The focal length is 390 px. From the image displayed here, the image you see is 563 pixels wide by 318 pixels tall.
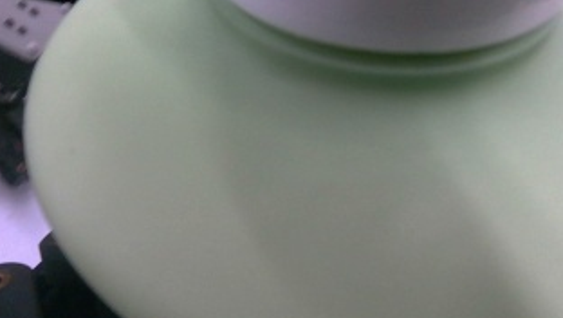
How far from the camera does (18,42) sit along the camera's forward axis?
248mm

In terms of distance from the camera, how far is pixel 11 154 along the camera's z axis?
0.27 metres

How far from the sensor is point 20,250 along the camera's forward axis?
0.948 ft

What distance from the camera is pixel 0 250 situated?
11.40 inches
